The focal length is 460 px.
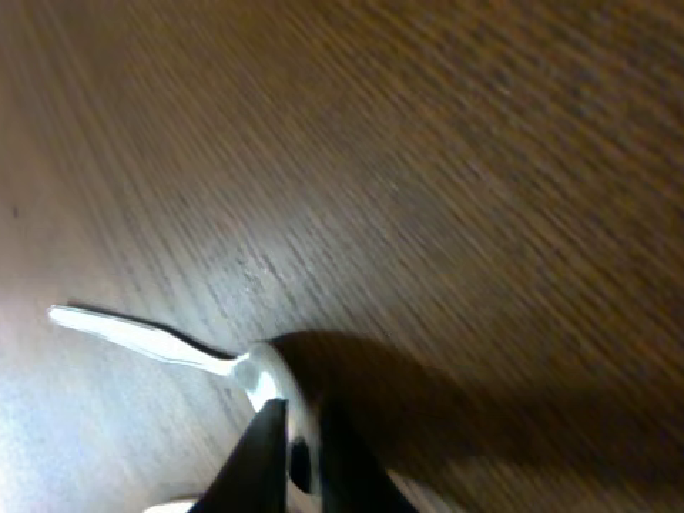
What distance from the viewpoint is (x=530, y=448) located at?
77 millimetres

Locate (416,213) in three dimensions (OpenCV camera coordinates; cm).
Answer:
(1.3, -0.8, 8.4)

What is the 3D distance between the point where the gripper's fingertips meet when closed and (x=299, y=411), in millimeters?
4

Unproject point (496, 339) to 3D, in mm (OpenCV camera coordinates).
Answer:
(25, 14, 78)

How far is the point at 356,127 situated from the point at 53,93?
129 millimetres

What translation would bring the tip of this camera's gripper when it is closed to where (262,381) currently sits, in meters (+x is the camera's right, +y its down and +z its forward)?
(-0.011, -0.005, 0.012)

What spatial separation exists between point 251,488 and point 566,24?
0.079 metres

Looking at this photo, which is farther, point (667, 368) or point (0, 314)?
point (0, 314)

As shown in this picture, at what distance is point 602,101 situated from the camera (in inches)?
2.62

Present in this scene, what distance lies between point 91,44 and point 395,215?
0.388ft

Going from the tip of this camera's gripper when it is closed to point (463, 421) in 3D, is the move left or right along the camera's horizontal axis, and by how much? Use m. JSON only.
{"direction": "right", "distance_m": 0.029}

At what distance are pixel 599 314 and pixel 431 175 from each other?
34 mm

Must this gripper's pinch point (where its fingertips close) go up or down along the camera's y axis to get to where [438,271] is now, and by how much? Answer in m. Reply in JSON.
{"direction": "up", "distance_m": 0.031}

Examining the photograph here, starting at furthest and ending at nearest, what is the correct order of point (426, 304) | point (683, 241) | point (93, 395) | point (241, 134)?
point (93, 395) → point (241, 134) → point (426, 304) → point (683, 241)

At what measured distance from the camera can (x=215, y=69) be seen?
109mm

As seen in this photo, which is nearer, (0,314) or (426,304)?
(426,304)

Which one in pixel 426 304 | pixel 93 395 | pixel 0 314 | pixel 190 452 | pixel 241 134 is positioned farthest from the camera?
pixel 0 314

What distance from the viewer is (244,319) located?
4.42 inches

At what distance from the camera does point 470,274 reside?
80 mm

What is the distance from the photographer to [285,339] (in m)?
0.105

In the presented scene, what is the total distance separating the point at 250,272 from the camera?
0.110 metres

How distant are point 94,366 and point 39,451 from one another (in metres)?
0.081

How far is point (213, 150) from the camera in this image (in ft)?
0.368

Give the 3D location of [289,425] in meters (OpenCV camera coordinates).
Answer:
(-0.011, 0.036, 0.097)

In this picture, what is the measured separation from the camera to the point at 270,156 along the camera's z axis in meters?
0.102

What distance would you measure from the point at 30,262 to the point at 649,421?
0.687 feet

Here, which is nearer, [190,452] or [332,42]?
[332,42]
